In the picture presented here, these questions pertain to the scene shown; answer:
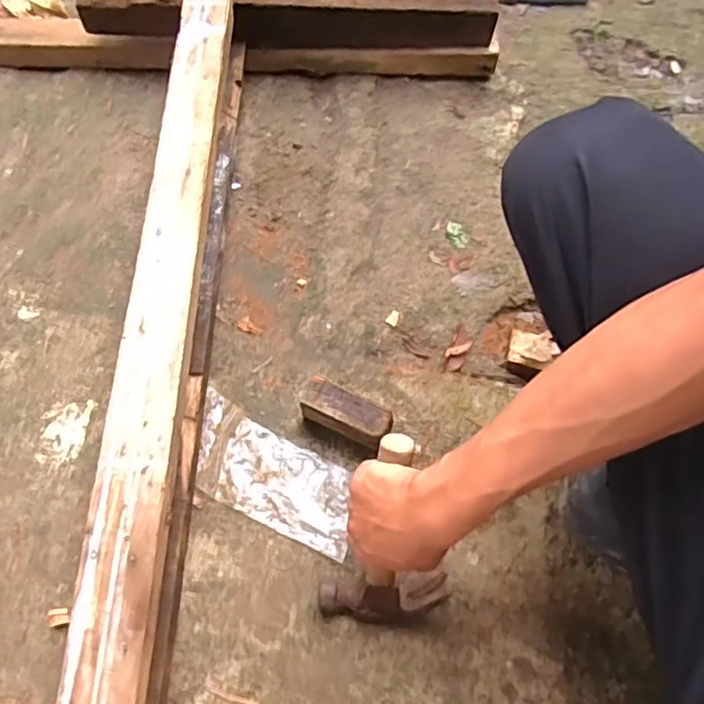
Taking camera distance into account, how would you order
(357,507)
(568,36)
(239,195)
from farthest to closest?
(568,36), (239,195), (357,507)

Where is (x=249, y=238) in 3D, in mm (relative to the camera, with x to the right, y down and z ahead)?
(-136, -149, 803)

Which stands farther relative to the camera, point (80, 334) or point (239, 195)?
point (239, 195)

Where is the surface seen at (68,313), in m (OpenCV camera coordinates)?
(-0.355, -0.048, 0.748)

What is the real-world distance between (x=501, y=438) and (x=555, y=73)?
748mm

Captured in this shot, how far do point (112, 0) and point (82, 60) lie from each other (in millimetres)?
112

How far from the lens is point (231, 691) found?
58.3 centimetres

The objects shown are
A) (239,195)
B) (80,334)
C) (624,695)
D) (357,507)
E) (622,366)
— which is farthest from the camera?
(239,195)

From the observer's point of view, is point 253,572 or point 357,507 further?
point 253,572

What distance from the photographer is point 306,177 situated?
83.5 cm

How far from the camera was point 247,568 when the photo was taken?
63.4cm

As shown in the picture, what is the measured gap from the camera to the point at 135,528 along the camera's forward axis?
0.499m

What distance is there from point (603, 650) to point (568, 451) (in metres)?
0.350

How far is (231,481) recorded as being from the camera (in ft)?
2.187

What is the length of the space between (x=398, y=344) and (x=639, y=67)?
63.4 centimetres

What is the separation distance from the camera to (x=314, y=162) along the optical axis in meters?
0.858

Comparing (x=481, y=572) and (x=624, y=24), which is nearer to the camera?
(x=481, y=572)

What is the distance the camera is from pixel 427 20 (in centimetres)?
85.1

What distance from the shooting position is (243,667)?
593 mm

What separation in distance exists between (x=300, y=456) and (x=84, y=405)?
259 millimetres

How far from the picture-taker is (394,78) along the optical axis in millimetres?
912

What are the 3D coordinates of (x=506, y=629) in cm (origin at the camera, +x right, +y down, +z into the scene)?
(15.6, 28.1, 61.8)

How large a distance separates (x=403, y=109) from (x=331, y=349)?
38.9 centimetres
